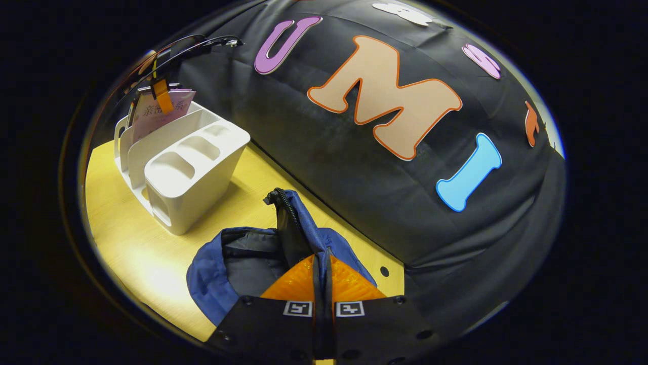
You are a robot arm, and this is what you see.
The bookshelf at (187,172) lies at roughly 8.2 in from the camera.
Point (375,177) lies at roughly 18.8 in from the camera.
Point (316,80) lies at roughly 14.5 in from the camera.
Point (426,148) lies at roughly 14.8 in from the camera.
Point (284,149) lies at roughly 21.4 in from the camera.
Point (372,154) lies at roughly 17.4 in from the camera.
